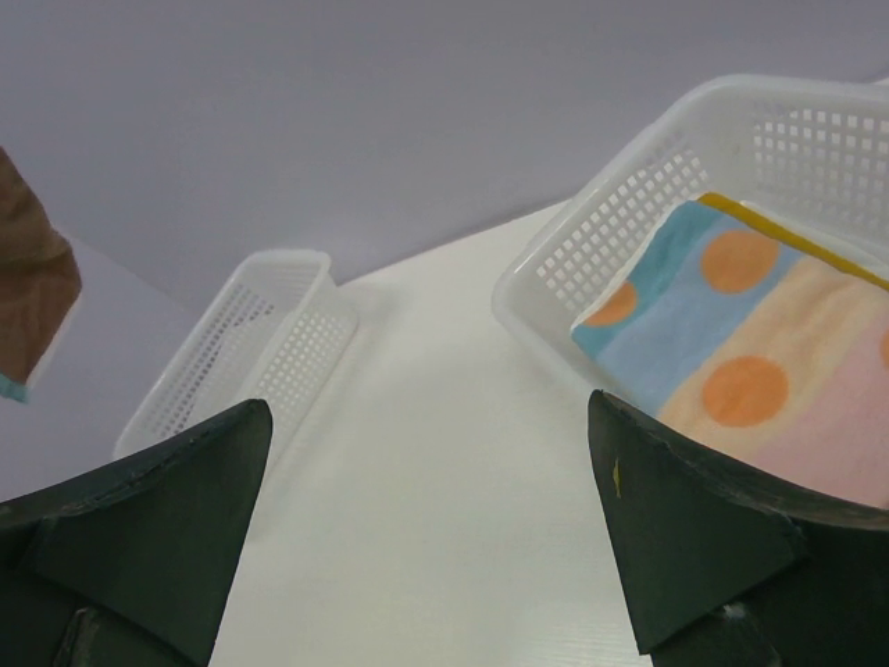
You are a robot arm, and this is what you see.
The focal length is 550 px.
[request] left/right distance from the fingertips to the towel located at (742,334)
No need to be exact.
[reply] 182mm right
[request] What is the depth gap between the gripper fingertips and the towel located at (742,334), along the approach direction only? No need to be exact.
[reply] Around 128mm
